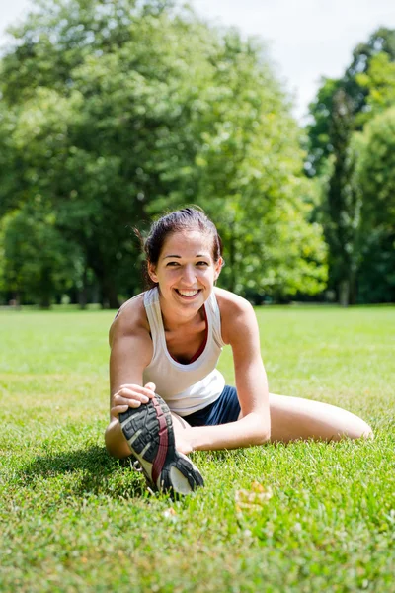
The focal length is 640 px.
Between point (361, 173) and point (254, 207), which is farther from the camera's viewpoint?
point (361, 173)

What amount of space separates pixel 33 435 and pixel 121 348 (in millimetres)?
1517

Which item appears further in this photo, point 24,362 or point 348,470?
point 24,362

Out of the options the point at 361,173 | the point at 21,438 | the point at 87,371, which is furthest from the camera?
the point at 361,173

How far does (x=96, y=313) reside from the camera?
28.8m

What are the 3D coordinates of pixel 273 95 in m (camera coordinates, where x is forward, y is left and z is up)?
(32.06, -3.81, 10.14)

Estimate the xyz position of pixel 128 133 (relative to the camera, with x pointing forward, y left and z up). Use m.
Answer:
(30.83, 3.33, 7.88)

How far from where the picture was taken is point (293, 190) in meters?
31.1

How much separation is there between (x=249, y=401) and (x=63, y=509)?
1231 millimetres

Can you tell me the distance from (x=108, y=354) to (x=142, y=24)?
82.5 ft

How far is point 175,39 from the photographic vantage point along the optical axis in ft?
102

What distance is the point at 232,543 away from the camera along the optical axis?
2.42m

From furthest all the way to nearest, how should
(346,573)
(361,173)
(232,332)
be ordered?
(361,173) → (232,332) → (346,573)

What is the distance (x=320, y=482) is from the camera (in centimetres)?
309

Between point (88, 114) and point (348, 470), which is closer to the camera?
point (348, 470)

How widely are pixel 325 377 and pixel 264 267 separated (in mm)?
23856

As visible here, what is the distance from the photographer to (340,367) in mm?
8281

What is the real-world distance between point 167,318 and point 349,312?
22.3 metres

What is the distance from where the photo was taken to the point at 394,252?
4234 cm

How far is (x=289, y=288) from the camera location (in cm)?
3362

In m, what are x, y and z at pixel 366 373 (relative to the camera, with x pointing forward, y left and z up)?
(7.66, -2.04, -0.92)

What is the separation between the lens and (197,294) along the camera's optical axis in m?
3.60

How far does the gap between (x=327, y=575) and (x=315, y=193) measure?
3915cm
